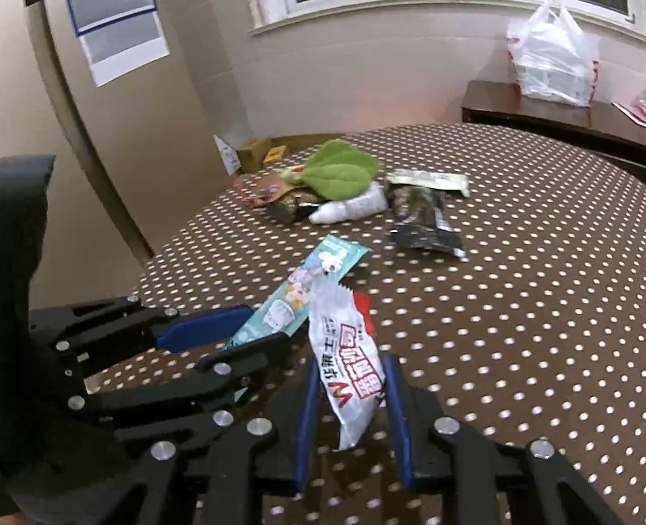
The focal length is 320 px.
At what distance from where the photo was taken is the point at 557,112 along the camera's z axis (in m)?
0.553

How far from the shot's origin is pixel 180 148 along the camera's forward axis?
909mm

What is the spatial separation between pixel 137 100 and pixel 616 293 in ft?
3.421

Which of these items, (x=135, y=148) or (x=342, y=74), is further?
(x=342, y=74)

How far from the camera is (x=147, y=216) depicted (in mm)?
839

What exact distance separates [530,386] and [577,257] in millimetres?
111

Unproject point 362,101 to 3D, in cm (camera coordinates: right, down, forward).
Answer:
(13.9, -61.0, 108.9)

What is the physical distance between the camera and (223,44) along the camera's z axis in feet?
3.615

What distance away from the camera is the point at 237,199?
1.086 feet

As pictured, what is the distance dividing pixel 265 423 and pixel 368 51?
118.0 centimetres

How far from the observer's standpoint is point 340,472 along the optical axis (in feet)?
0.382

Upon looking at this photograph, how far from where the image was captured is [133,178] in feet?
2.524

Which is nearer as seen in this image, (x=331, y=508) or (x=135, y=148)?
(x=331, y=508)

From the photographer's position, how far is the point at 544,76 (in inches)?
22.88

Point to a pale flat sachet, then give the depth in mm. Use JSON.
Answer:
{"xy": [426, 182], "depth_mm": 249}

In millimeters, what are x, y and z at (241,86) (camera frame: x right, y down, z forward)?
(-371, -787, 1237)

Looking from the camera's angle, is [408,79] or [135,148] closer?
[135,148]

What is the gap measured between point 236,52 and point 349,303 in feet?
4.594
